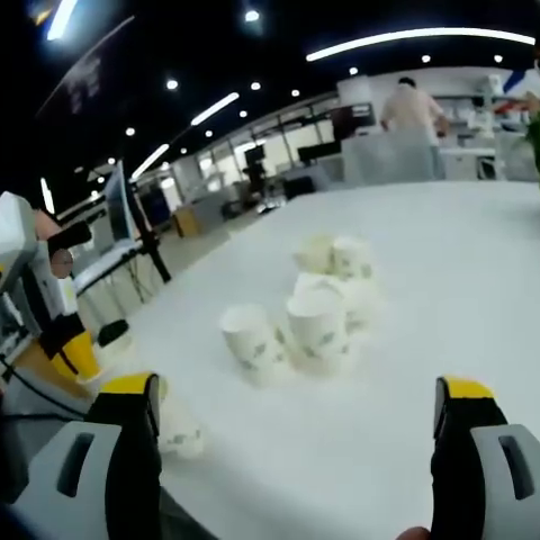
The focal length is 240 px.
Any idea how wide the paper cup at [253, 338] is? A rough figure will do.
52 mm
How far away from the viewer does the paper cup at [253, 338] sit? A rough figure will do.
220 mm
